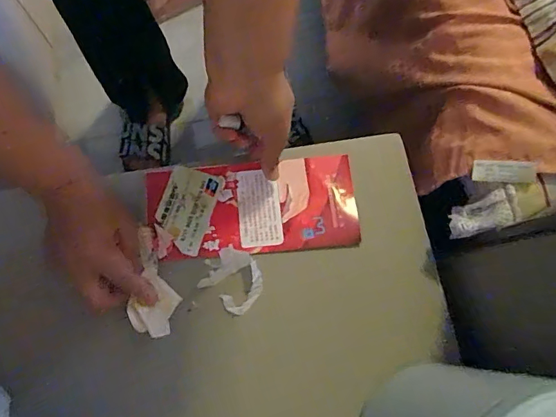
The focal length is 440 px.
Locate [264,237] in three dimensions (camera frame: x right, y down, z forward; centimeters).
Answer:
(-1.3, 2.9, 43.2)

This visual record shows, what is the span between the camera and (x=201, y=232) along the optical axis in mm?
430

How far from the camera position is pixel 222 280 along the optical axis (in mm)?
420

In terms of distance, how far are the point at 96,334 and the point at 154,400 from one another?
0.082 m

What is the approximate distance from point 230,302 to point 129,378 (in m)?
0.116

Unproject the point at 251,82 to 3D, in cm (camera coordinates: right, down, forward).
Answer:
(-2.2, -10.2, 35.3)

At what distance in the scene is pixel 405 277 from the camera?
44.0cm

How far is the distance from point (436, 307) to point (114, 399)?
1.022 feet

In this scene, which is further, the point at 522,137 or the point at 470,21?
the point at 470,21

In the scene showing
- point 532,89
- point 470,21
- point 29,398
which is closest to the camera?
point 29,398

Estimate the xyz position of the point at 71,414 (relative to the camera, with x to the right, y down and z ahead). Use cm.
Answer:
(-17.9, 17.8, 36.8)

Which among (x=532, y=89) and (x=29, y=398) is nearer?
(x=29, y=398)

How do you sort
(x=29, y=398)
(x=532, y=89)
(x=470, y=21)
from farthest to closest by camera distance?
(x=470, y=21) → (x=532, y=89) → (x=29, y=398)

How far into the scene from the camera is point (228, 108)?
15.01 inches

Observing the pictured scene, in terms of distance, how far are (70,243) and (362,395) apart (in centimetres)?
30.4

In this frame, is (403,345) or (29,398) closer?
(29,398)

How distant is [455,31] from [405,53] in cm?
5.6

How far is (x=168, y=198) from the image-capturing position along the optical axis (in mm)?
438

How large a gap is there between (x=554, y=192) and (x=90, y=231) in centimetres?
40.7

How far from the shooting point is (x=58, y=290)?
0.392 metres

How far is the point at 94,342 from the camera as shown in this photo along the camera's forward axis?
40.0 cm

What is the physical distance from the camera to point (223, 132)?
0.405 metres

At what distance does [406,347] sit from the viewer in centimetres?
41.5
